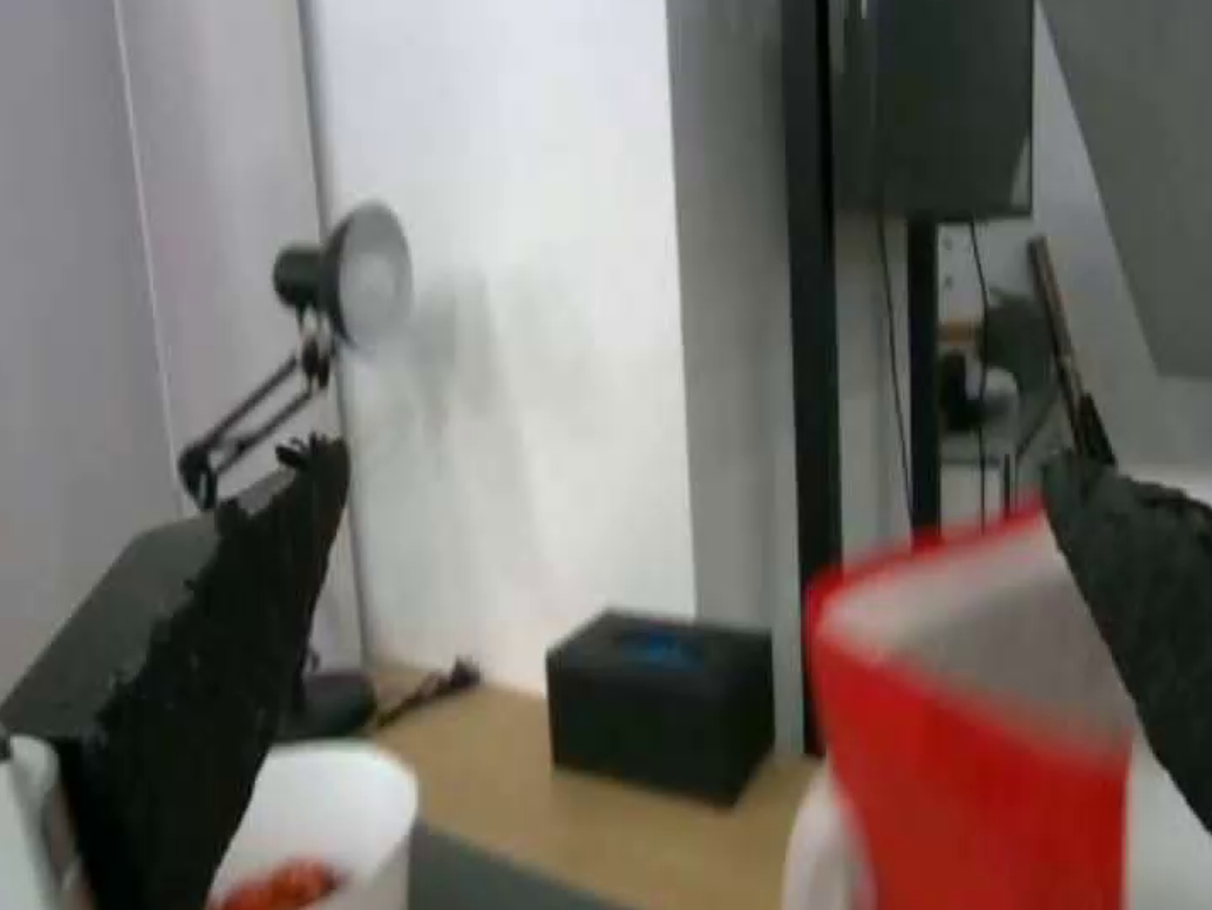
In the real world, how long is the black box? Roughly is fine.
0.23 metres
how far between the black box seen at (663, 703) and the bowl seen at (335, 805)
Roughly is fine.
0.30 metres
